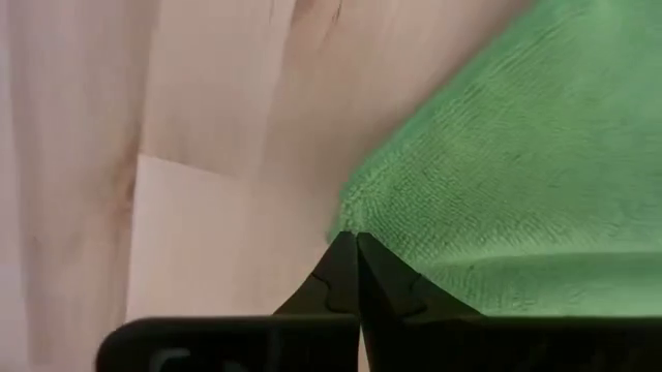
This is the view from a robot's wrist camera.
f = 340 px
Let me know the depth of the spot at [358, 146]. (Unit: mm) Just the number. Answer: 123
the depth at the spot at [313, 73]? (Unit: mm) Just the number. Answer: 114
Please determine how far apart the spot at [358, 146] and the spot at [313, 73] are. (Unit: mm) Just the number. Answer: 30
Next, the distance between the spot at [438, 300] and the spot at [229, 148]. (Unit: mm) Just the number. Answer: 90
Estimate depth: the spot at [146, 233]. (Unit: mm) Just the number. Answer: 136
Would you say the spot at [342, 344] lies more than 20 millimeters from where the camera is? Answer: Yes.
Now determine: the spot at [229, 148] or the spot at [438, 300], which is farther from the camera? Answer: spot at [229, 148]
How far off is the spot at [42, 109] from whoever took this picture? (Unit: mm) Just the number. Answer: 119
